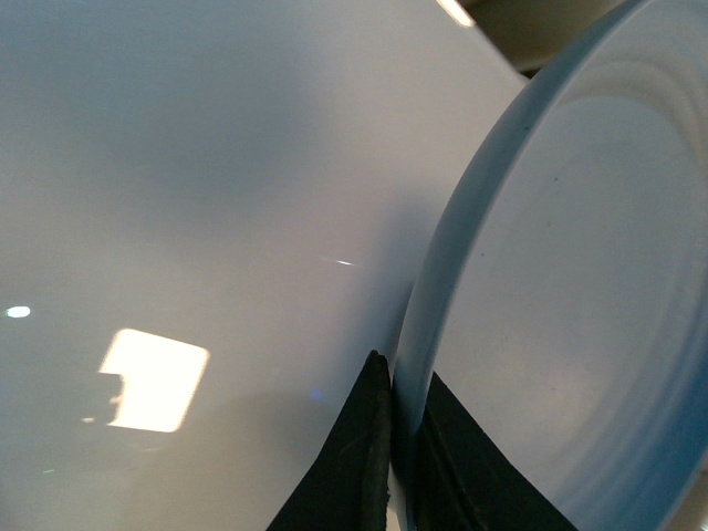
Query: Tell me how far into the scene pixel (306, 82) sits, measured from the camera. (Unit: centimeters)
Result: Pixel (306, 82) sits about 37.6 cm away.
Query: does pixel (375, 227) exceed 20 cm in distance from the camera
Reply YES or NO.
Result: YES
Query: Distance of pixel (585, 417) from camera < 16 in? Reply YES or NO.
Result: YES
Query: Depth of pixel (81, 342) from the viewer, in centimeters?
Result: Roughly 29.4 cm from the viewpoint.
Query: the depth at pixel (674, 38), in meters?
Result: Looks like 0.119 m.
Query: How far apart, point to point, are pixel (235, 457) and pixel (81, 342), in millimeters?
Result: That's roughly 150 mm.
